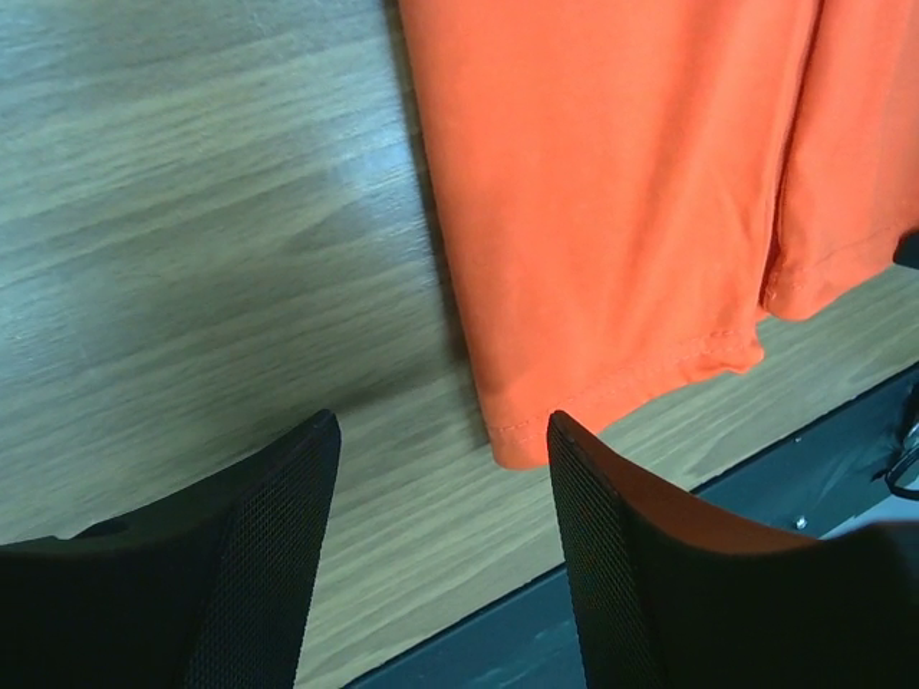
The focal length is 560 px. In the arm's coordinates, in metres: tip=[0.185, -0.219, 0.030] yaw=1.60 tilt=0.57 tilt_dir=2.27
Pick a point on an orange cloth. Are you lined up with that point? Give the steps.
Orange cloth: pixel (618, 144)
Going straight down, the gripper lands at: (412, 386)
Error right in the image ≈ 0.061 m
Error up in the image ≈ 0.062 m
Image right, in the arm's axes = (cos(yaw), sin(yaw)) = (cos(1.60), sin(1.60)) = (-0.029, 1.000)
Image up, in the arm's axes = (-sin(yaw), cos(yaw)) = (-1.000, -0.029)
Move = error right × image right + error up × image up = 0.061 × (-0.029, 1.000) + 0.062 × (-1.000, -0.029) = (-0.064, 0.059) m
New position = tip + move = (0.185, -0.219) + (-0.064, 0.059) = (0.121, -0.160) m
Distance to move = √((-0.064)² + 0.059²) = 0.087 m
Lined up (within 0.02 m)? 0.087 ≥ 0.02, so no
